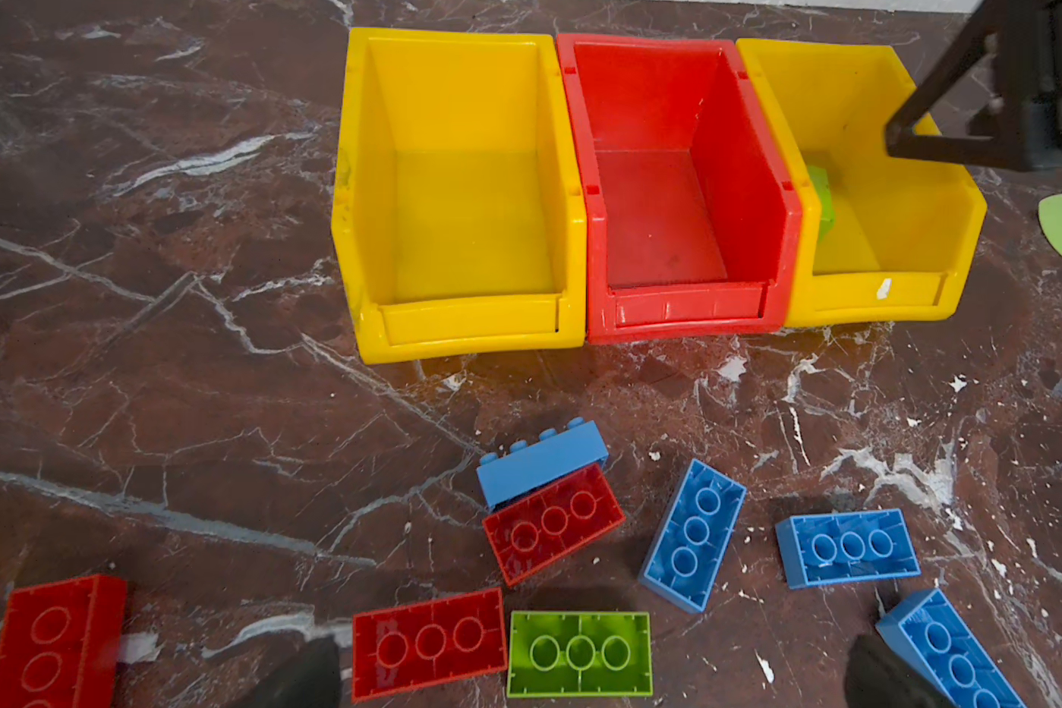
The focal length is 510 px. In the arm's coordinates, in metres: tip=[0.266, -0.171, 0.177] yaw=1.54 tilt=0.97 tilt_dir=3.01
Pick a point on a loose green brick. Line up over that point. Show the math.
Loose green brick: pixel (580, 654)
Going straight down, the gripper lands at: (539, 673)
Error right in the picture ≈ 0.019 m
Error up in the picture ≈ 0.008 m
Picture right, in the arm's axes = (cos(yaw), sin(yaw)) = (cos(1.54), sin(1.54)) = (0.031, 1.000)
Picture up, in the arm's axes = (-sin(yaw), cos(yaw)) = (-1.000, 0.031)
Move = error right * picture right + error up * picture up = 0.019 * (0.031, 1.000) + 0.008 * (-1.000, 0.031) = (-0.007, 0.019) m
New position = tip + move = (0.266, -0.171) + (-0.007, 0.019) = (0.259, -0.152) m
Length of the move = sqrt((-0.007)^2 + 0.019^2) = 0.02025 m
Already lined up (within 0.02 m)? 0.02025 >= 0.02, so no
